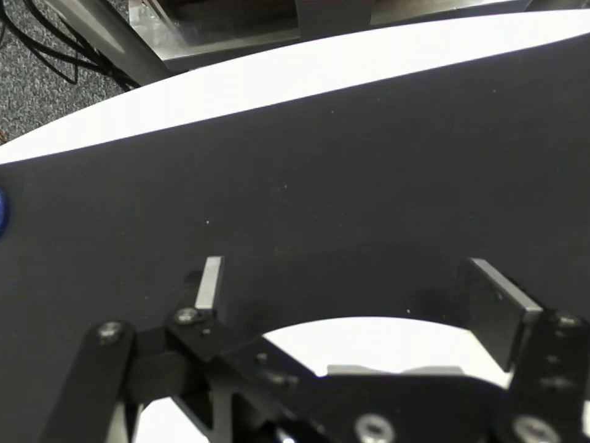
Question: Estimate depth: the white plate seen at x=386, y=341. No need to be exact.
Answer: 161 millimeters.

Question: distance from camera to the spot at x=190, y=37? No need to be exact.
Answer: 643 millimeters.

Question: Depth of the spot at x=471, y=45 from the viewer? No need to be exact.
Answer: 182 millimeters.

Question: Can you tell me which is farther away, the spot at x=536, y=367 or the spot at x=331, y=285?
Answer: The spot at x=331, y=285.

